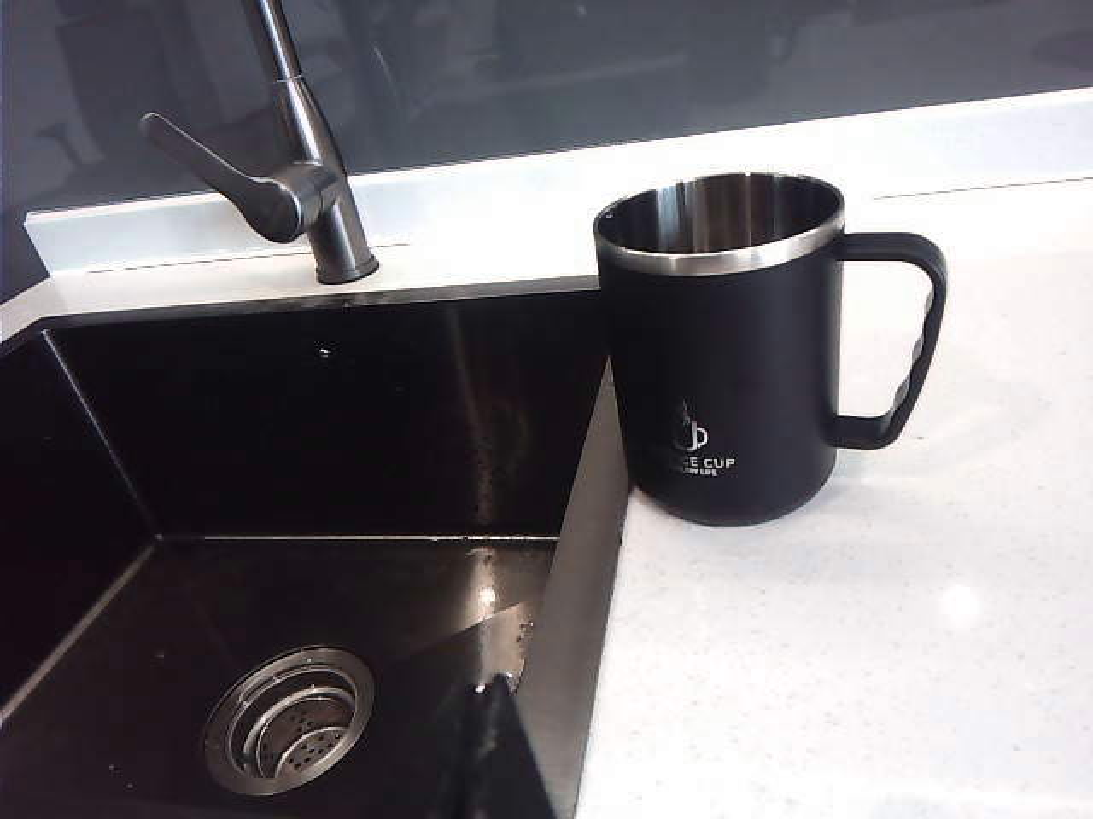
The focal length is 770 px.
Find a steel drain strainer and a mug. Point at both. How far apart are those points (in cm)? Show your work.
Steel drain strainer: pixel (287, 717), depth ≈ 45.2 cm
Mug: pixel (724, 359), depth ≈ 25.5 cm
Gap in the image plane ≈ 28.8 cm
Depth gap = 45.2 − 25.5 = 19.7 cm
Straight-line distance = √(gap in the image plane² + depth gap²) = √(28.8² + 19.7²) = 34.9 cm
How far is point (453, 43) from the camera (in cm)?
57.3
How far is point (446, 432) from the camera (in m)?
0.536
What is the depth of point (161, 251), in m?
0.674
